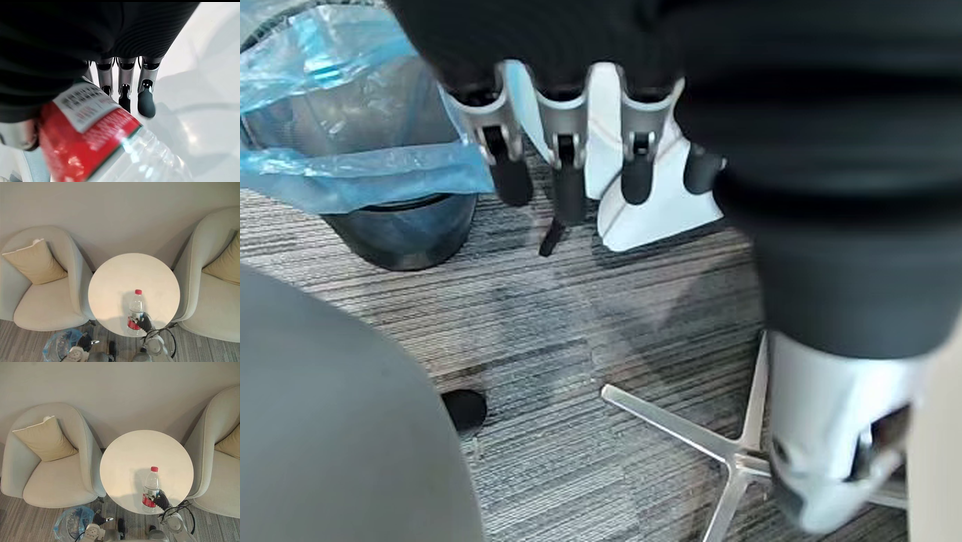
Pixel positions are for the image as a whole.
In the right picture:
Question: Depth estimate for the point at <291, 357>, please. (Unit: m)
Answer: ~0.143 m

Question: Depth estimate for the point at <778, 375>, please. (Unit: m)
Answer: ~0.075 m

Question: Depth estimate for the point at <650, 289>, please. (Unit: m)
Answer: ~0.711 m

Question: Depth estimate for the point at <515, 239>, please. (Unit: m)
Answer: ~0.661 m

